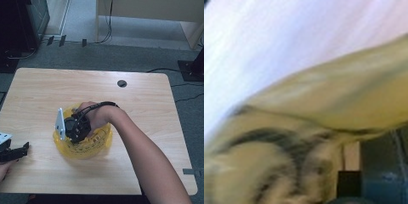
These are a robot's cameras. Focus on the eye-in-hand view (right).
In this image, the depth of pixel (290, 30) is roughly 229 millimeters.
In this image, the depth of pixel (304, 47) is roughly 227 millimeters.
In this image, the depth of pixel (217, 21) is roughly 238 millimeters.
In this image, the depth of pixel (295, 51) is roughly 228 millimeters.
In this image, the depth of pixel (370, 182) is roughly 83 millimeters.
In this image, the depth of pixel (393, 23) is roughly 218 millimeters.
